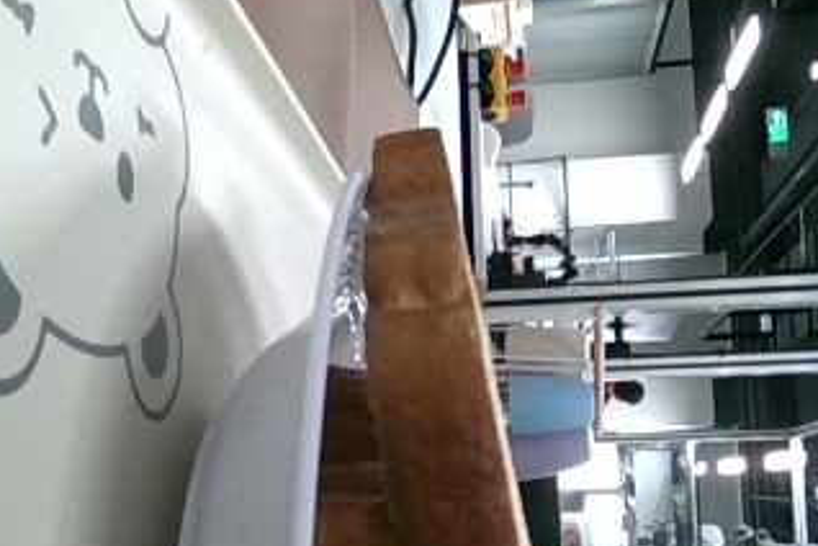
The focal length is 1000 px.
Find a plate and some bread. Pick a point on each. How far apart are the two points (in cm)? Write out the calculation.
Plate: pixel (253, 495), depth ~ 18.0 cm
Bread: pixel (441, 431), depth ~ 16.5 cm
Difference in the image plane ~ 3.5 cm
Depth difference = 18.0 - 16.5 = 1.5 cm
Total distance = sqrt(difference in the image plane**2 + depth difference**2) = sqrt(3.5**2 + 1.5**2) = 3.8 cm
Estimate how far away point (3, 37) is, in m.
0.167
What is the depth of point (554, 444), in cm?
123.8
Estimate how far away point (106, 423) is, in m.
0.202
